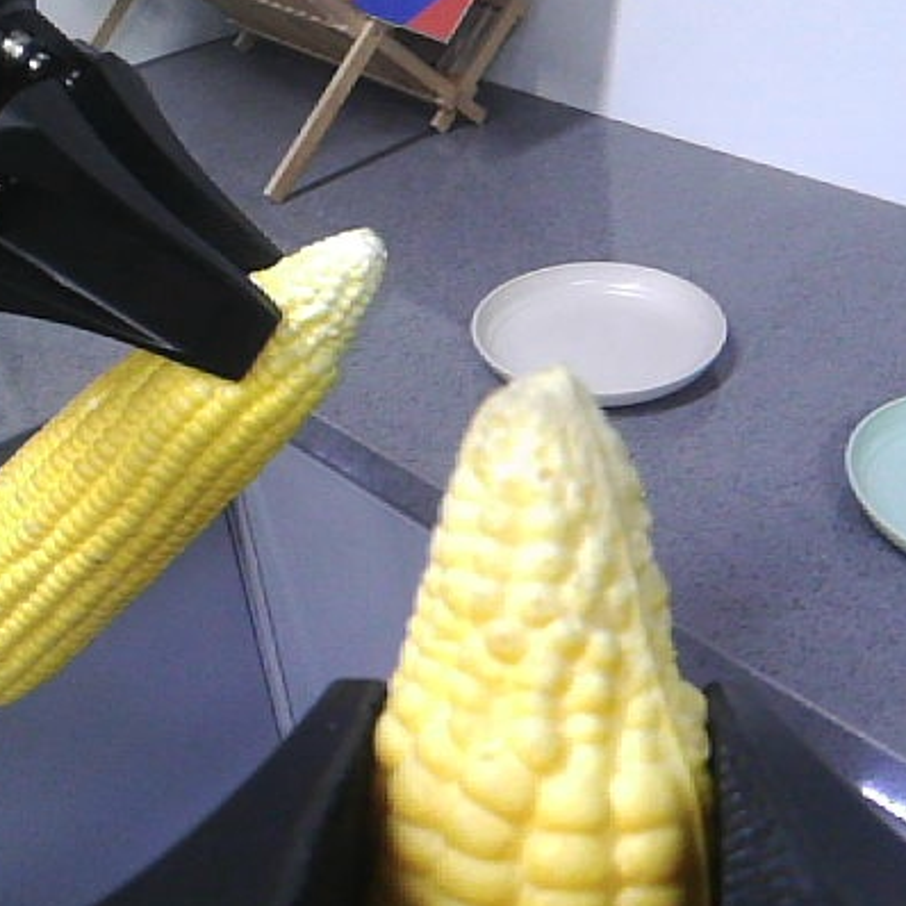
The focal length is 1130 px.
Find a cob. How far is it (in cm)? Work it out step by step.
Position in the image: (162, 440)
Edge pixels: (80, 394), (209, 523)
Size in pixels = sqrt((209 - 80)^2 + (523 - 394)^2) = 182 px
Physical size: about 4.9 cm
Depth = focal length * physical size / size in pixels = 1130 * 4.9 / 182 = 30.4 cm
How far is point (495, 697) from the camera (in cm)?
10.2
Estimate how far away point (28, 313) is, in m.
0.268
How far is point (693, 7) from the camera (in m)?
1.188
